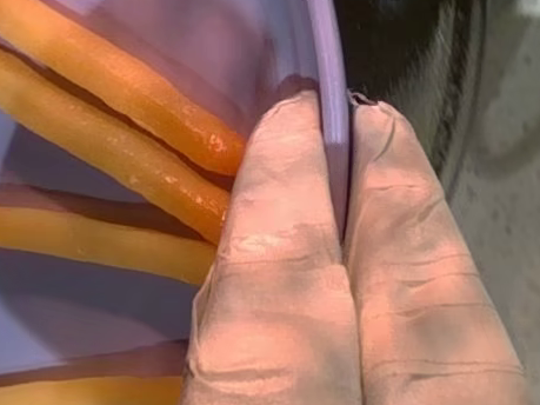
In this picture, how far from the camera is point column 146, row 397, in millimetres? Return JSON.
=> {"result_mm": 159}
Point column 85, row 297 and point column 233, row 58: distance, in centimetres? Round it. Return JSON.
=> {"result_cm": 7}
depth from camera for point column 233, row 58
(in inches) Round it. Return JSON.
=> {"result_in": 6}
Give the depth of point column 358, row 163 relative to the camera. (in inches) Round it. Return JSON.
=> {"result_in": 4}
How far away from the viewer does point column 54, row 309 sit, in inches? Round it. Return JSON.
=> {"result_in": 7}
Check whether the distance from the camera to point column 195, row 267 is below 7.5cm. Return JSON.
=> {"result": false}
